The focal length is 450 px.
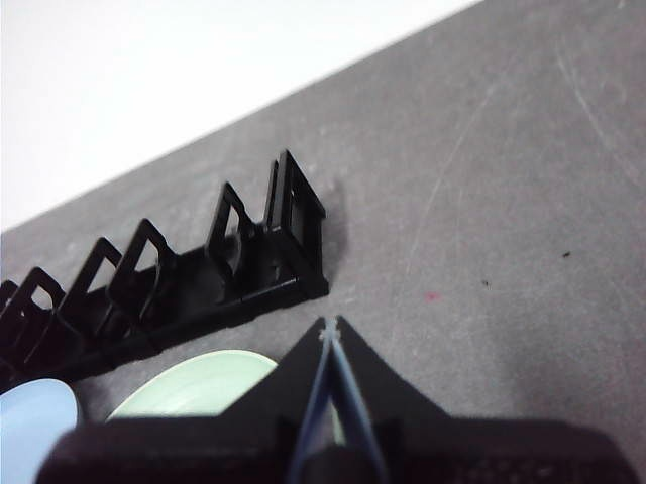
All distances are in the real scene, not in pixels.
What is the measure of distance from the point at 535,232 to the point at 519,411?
13.2 centimetres

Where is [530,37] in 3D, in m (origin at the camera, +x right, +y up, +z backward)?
(0.228, 0.233, -0.524)

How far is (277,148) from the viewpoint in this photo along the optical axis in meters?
0.62

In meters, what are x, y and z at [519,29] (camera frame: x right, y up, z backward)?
(0.227, 0.255, -0.552)

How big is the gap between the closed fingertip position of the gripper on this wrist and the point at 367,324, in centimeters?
19.9

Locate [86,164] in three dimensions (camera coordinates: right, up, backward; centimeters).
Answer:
(-44.5, 13.8, -83.2)

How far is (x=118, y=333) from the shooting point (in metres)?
0.43

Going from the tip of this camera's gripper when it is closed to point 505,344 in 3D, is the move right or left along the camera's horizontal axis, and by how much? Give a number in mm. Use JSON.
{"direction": "right", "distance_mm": 103}

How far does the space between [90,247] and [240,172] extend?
0.813 ft

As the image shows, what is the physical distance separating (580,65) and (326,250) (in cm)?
30.4

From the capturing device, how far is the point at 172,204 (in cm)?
63.9

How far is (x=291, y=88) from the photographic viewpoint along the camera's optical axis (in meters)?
0.77

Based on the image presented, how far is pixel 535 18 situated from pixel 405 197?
1.067 ft

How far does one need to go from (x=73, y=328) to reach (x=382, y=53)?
0.56 m

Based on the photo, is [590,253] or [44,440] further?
[44,440]

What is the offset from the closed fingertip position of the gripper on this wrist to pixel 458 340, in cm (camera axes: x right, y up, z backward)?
(8.0, -3.7, -15.3)

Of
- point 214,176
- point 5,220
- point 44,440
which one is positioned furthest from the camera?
point 5,220

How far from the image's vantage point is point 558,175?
0.35 metres

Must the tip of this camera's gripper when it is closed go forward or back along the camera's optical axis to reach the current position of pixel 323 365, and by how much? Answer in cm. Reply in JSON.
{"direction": "back", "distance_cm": 3.2}

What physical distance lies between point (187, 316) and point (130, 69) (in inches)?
20.45

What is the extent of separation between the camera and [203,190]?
0.63 metres

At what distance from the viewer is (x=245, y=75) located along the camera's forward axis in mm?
749

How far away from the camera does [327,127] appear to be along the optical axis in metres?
0.60

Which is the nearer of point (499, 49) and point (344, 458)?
point (344, 458)

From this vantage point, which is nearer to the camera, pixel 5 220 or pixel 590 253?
pixel 590 253

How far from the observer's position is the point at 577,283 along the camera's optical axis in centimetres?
27.8

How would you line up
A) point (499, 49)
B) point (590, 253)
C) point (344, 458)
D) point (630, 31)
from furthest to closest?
point (499, 49) → point (630, 31) → point (590, 253) → point (344, 458)
